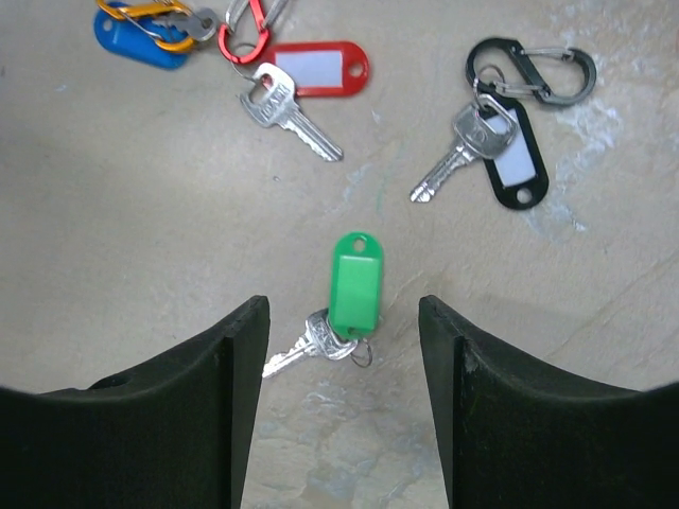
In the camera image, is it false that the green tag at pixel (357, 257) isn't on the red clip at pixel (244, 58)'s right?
Yes.
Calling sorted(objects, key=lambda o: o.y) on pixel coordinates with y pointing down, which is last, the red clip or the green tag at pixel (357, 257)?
The green tag.
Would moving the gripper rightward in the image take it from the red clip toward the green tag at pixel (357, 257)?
Yes.
